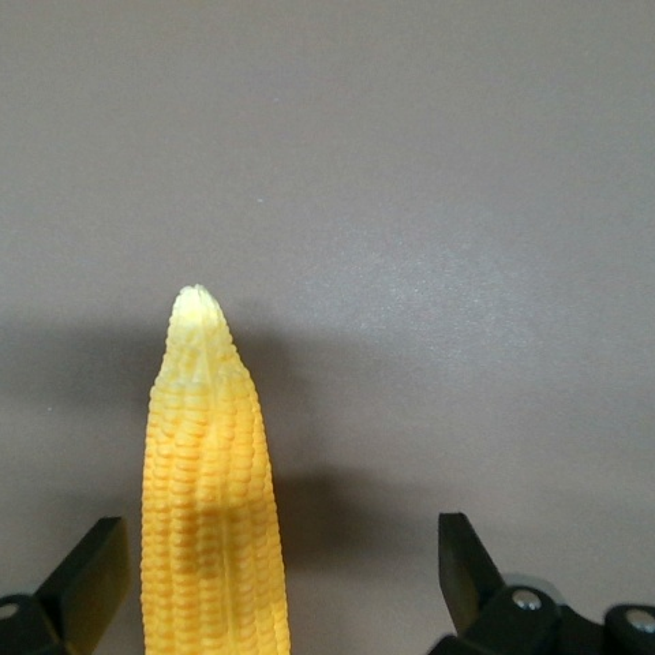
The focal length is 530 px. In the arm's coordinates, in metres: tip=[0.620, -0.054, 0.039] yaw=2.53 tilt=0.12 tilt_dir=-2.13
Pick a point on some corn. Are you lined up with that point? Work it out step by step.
Corn: at (212, 560)
Going straight down, the gripper lands at: (291, 484)
Gap right in the picture ≈ -0.024 m
Gap up in the picture ≈ -0.012 m
Picture right, in the arm's axes = (cos(yaw), sin(yaw)) = (cos(2.53), sin(2.53)) = (-0.819, 0.574)
Picture up, in the arm's axes = (-sin(yaw), cos(yaw)) = (-0.574, -0.819)
Move = gap right · picture right + gap up · picture up = -0.024 · (-0.819, 0.574) + (-0.012) · (-0.574, -0.819) = (0.027, -0.004) m
New position = tip + move = (0.620, -0.054) + (0.027, -0.004) = (0.647, -0.058) m
Distance to move = √(0.027² + (-0.004)²) = 0.027 m
Lined up (within 0.02 m)? 0.027 ≥ 0.02, so no
